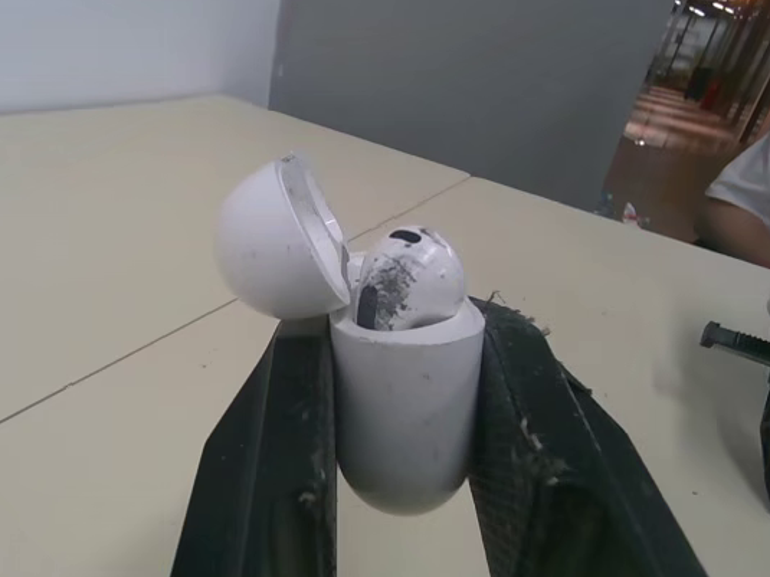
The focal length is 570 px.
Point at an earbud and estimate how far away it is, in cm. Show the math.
Pixel: (413, 279)
Edges: (360, 278), (464, 278)
Span in pixels = 464 - 360 = 104 px
Actual span ≈ 1.4 cm
Distance from the camera = focal length × actual span / span in pixels = 570 × 1.4 / 104 = 7.7 cm
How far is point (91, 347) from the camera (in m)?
0.28
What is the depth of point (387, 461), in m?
0.07
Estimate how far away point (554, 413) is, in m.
0.06
